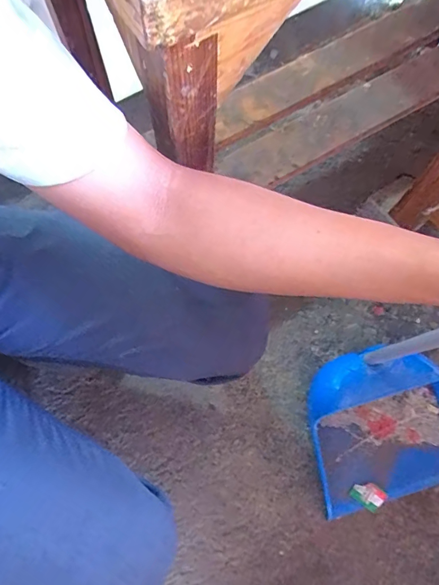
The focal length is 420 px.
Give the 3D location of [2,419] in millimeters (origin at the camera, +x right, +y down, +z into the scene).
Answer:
(-208, 122, 402)

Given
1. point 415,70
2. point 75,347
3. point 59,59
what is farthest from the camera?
point 415,70

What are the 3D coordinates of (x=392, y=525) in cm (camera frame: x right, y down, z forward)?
(27.1, 36.4, 65.6)

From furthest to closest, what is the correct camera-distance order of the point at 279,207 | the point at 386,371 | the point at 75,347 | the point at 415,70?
the point at 415,70
the point at 386,371
the point at 75,347
the point at 279,207

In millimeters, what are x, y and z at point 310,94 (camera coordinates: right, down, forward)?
(154, -334, 705)

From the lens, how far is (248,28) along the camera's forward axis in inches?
9.96

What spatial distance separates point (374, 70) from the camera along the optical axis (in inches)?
28.29

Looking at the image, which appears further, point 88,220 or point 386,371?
point 386,371

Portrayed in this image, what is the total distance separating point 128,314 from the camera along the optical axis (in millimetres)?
427

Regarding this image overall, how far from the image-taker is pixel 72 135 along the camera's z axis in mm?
247

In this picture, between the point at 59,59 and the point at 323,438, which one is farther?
the point at 323,438

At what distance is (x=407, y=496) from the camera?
0.67m

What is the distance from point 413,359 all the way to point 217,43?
1.829 feet

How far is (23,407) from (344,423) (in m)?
0.50

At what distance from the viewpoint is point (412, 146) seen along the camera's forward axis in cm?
79.7

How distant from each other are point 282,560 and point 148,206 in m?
0.61

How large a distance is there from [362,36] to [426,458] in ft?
2.46

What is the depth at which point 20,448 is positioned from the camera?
38.1 cm

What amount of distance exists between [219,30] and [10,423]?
0.38 metres

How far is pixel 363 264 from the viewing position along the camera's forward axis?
25.2 centimetres

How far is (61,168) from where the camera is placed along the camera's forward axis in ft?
0.82

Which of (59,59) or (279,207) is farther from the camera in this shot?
(279,207)

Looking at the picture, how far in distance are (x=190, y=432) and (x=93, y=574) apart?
1.184 ft
